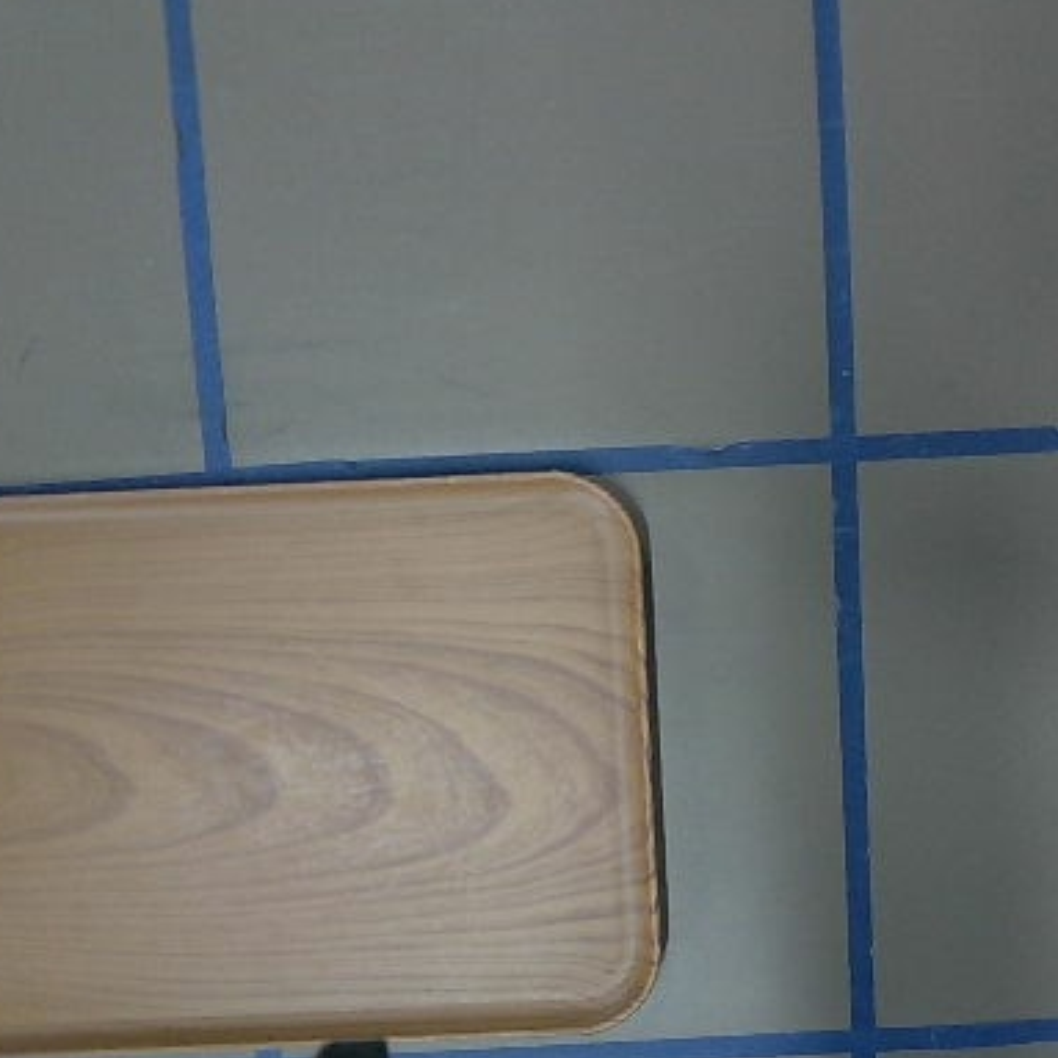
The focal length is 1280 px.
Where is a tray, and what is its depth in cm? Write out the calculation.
Position in the image: (258, 763)
Endpoints: (240, 490), (263, 1039)
Apparent size = sqrt((263 - 240)^2 + (1039 - 490)^2) = 549 px
Real size ≈ 22.3 cm
Distance = focal length * real size / apparent size = 1280 * 22.3 / 549 = 52.0 cm
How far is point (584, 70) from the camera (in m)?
0.48
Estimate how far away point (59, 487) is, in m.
0.50
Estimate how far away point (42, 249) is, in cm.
48.8
